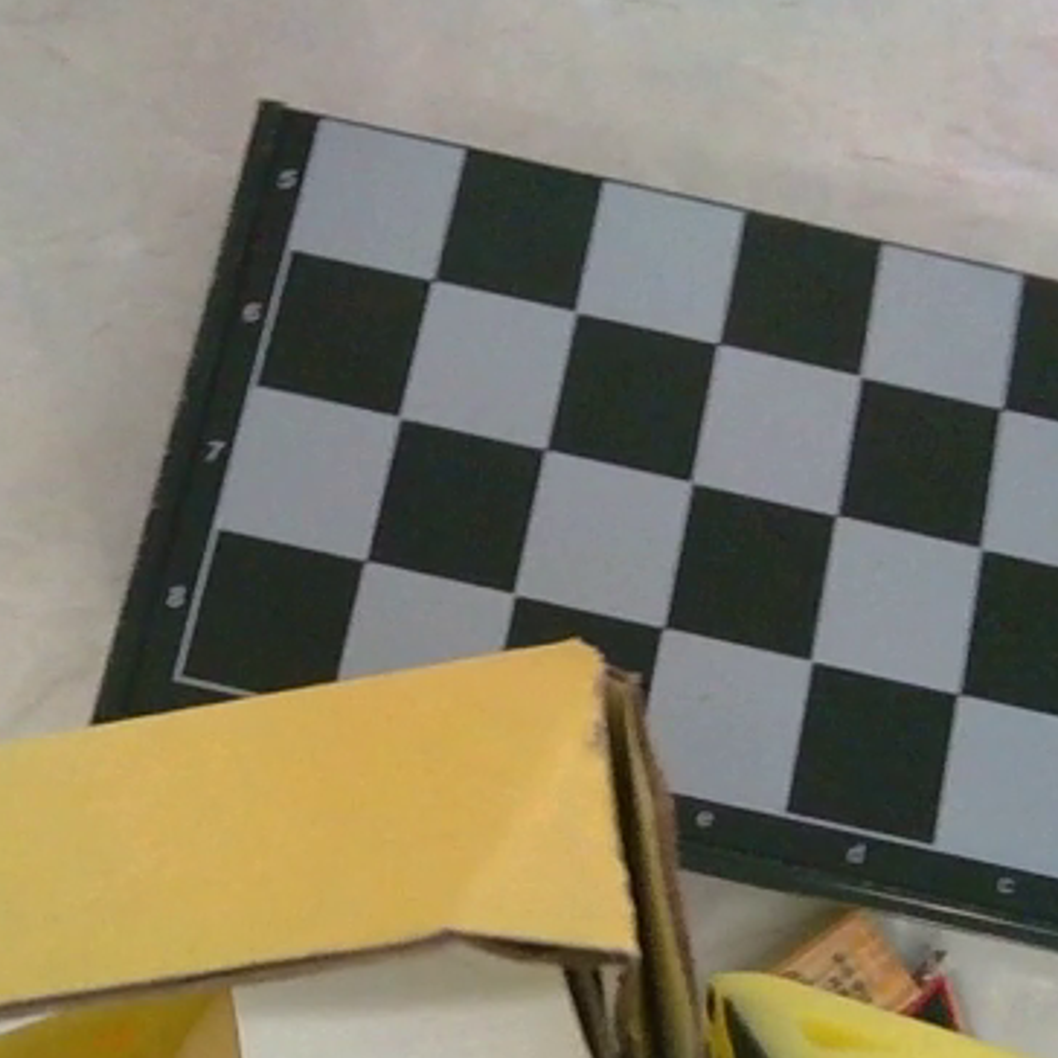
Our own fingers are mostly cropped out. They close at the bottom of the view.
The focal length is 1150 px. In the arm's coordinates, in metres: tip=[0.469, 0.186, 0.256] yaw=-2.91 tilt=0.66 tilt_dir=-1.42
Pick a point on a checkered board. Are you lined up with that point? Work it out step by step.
Checkered board: at (992, 571)
Spot straight below the gripper: (417, 891)
Error right in the picture ≈ 0.152 m
Error up in the picture ≈ 0.083 m
Picture right, in the arm's axes = (cos(yaw), sin(yaw)) = (cos(-2.91), sin(-2.91)) = (-0.973, -0.230)
Picture up, in the arm's axes = (-sin(yaw), cos(yaw)) = (0.230, -0.973)
Move = error right × picture right + error up × picture up = 0.152 × (-0.973, -0.230) + 0.083 × (0.230, -0.973) = (-0.129, -0.116) m
Target = tip + move = (0.469, 0.186) + (-0.129, -0.116) = (0.340, 0.070) m
Length of the move = √((-0.129)² + (-0.116)²) = 0.173 m
Lined up (within 0.02 m)? 0.173 ≥ 0.02, so no
